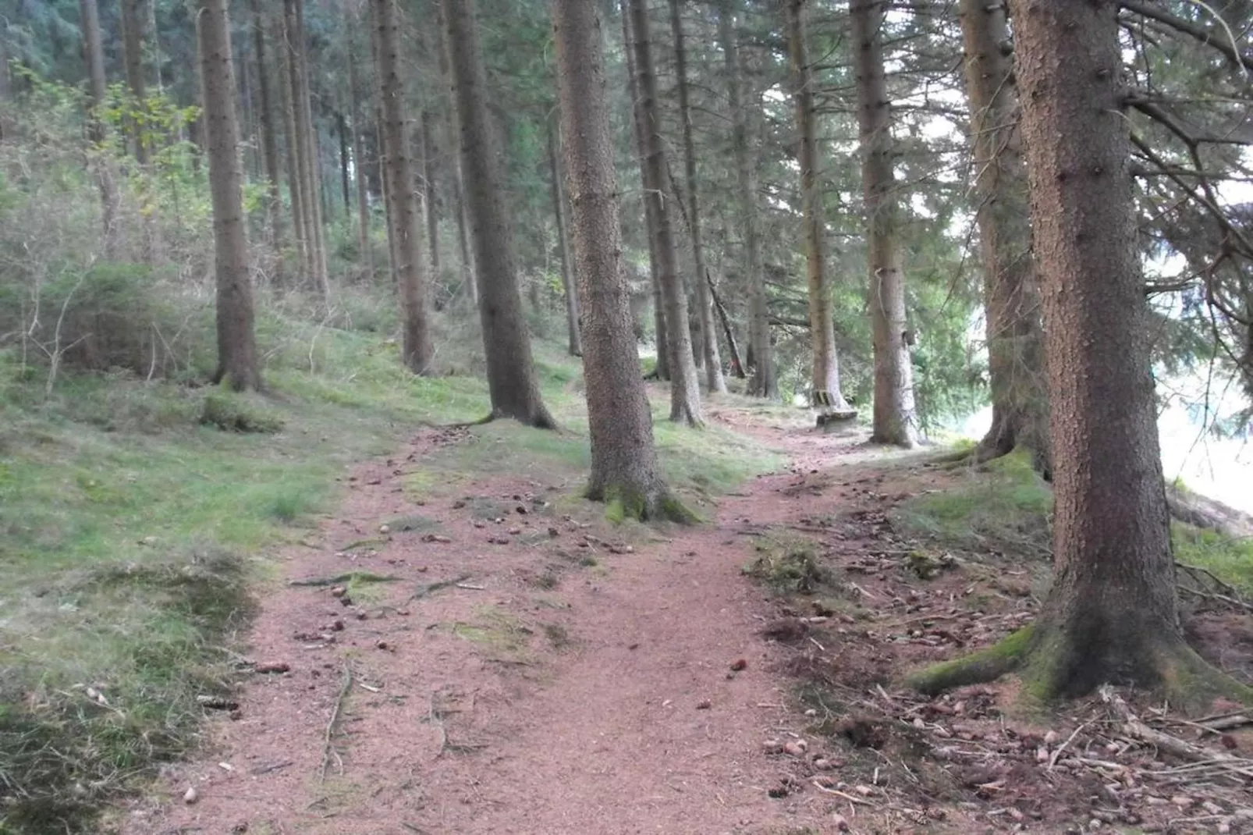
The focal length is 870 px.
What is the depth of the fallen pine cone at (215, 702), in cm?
410.2
